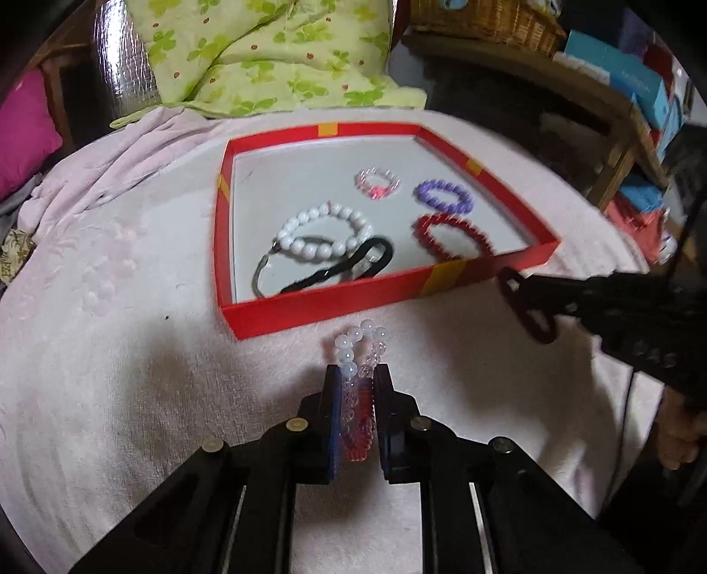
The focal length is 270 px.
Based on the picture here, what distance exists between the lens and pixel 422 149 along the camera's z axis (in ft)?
1.051

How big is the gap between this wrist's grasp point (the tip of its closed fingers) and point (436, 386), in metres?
0.047

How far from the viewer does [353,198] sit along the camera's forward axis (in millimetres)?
228

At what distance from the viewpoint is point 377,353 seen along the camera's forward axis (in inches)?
5.57

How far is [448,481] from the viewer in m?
0.052

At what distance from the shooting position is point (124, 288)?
164mm

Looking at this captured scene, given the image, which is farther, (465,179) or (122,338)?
(465,179)

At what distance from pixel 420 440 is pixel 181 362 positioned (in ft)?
0.461

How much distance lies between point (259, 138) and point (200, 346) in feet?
0.871

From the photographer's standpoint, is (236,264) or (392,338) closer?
(392,338)

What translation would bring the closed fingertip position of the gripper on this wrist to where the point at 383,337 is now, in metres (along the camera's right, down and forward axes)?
(0.017, -0.016, 0.019)

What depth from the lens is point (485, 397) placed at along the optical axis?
13.4 cm

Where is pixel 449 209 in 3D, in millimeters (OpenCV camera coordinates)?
(86, -84, 223)

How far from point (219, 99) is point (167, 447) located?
74.9 centimetres

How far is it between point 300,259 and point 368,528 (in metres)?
0.165

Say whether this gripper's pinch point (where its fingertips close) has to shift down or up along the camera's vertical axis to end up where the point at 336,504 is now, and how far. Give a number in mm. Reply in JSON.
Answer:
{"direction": "down", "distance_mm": 59}

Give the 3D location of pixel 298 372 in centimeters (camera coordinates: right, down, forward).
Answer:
(-2.9, 3.7, 13.9)

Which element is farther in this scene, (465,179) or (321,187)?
(465,179)

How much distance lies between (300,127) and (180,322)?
0.896ft

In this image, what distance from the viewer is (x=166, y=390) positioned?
0.125 meters

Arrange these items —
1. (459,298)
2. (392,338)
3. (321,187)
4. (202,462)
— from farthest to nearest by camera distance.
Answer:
(321,187) → (459,298) → (392,338) → (202,462)

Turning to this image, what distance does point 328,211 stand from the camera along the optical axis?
0.678 ft

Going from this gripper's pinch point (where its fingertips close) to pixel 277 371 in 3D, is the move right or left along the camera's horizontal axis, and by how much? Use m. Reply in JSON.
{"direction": "left", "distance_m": 0.040}

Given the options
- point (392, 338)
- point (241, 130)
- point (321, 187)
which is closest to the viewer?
point (392, 338)

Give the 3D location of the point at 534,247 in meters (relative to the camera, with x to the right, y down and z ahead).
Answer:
(0.140, -0.043, 0.174)

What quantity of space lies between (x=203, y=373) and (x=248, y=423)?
0.042 m

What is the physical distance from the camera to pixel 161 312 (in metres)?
0.157
